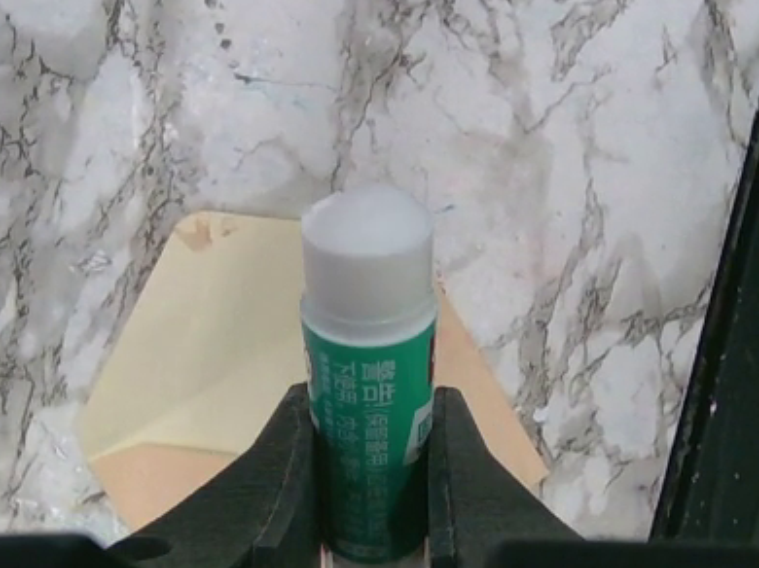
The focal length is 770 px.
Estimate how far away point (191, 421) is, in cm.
30.5
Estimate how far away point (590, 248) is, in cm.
37.0
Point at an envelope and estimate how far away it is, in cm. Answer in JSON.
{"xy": [201, 368], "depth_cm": 30.8}
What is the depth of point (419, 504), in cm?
8.8
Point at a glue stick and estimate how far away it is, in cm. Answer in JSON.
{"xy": [368, 298], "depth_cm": 9.5}
